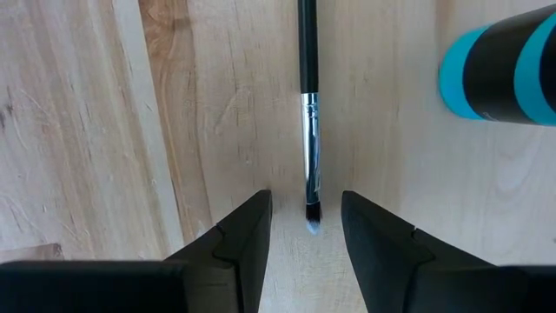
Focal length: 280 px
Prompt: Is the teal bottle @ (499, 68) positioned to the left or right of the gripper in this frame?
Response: Right.

